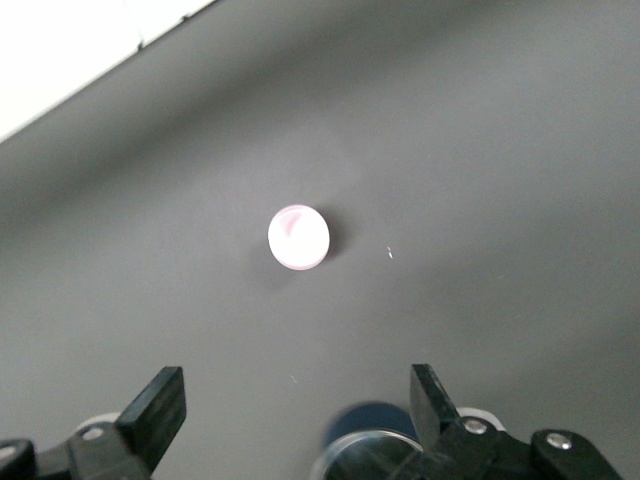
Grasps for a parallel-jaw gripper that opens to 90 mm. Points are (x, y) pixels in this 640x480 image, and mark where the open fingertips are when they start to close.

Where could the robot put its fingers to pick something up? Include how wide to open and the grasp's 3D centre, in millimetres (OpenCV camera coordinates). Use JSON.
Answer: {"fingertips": [[269, 252], [334, 238]], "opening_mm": 89, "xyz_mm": [-28, 1, 524]}

